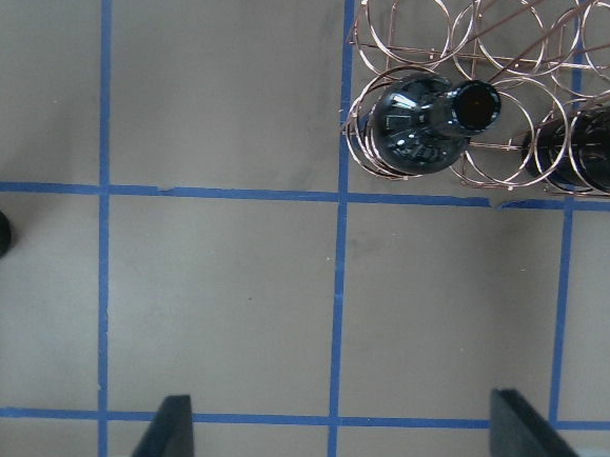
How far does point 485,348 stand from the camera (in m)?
0.521

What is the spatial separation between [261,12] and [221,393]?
396 mm

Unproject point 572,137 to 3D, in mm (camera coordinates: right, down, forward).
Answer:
(218, -74, 394)

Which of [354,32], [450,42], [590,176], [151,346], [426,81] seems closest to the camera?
[426,81]

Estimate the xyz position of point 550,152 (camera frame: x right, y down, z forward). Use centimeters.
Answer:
(21.5, -6.7, 42.5)

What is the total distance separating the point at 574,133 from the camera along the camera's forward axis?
1.289ft

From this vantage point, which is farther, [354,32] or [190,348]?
[190,348]

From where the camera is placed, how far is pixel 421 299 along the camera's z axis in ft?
1.690

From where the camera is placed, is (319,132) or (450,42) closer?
(450,42)

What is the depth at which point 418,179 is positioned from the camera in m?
0.502

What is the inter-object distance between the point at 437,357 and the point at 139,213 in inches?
13.69

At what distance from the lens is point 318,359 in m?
0.519

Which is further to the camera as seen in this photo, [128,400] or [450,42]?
[128,400]

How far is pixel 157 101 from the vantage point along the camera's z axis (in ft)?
1.607

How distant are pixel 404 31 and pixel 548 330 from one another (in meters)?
0.349

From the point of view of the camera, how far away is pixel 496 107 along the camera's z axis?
0.249 m

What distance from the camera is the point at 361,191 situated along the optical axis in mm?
503

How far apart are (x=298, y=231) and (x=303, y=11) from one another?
8.75 inches

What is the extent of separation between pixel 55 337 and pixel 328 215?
313 mm

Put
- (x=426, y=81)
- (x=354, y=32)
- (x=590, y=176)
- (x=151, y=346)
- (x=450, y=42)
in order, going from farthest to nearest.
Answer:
1. (x=151, y=346)
2. (x=354, y=32)
3. (x=450, y=42)
4. (x=590, y=176)
5. (x=426, y=81)

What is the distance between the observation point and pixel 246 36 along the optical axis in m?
0.485

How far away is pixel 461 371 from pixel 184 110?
0.399 meters

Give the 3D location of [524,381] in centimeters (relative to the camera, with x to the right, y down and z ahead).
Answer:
(23.6, 16.5, 52.6)
